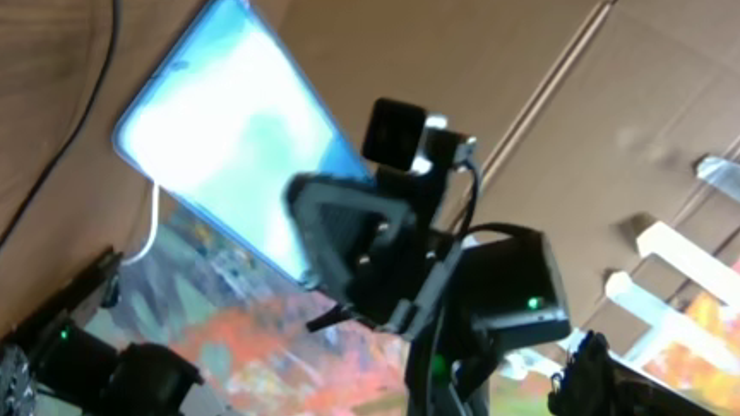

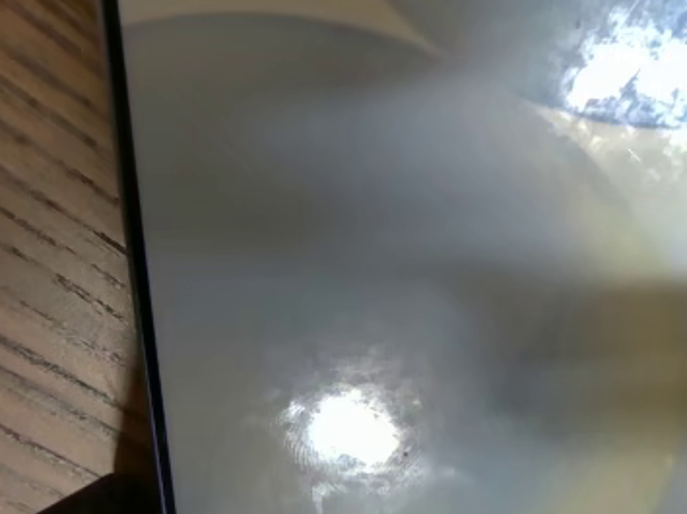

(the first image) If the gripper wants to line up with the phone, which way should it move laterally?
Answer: left
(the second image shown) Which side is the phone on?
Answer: right
